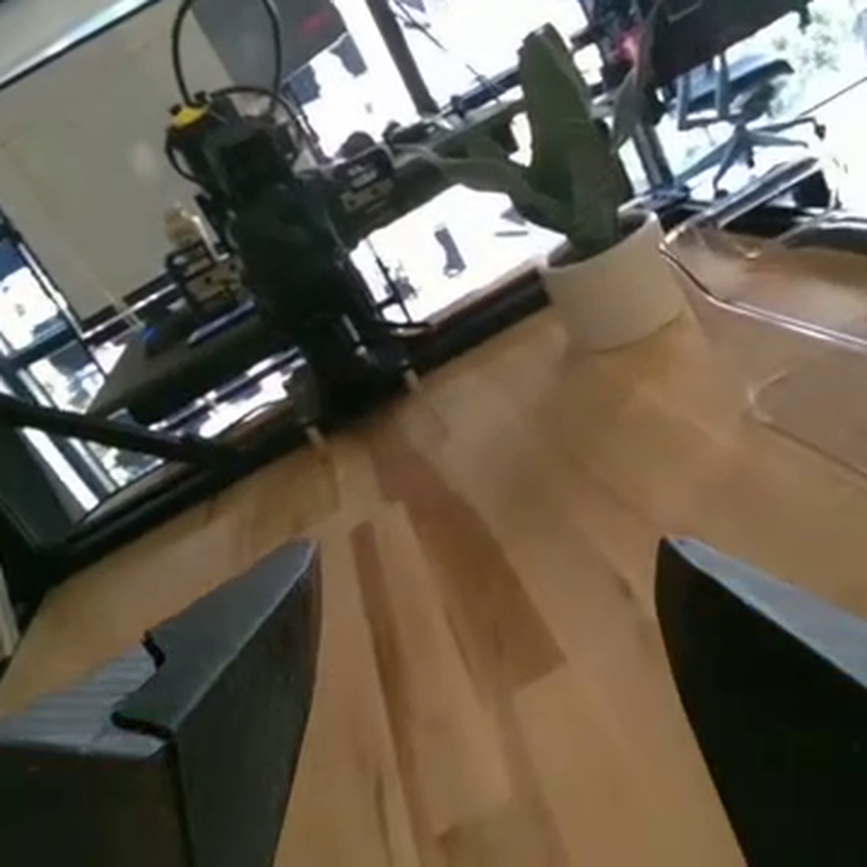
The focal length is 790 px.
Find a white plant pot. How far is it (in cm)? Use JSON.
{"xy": [615, 292], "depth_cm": 58.2}
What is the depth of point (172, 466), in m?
0.842
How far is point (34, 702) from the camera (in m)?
0.571
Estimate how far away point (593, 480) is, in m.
0.464
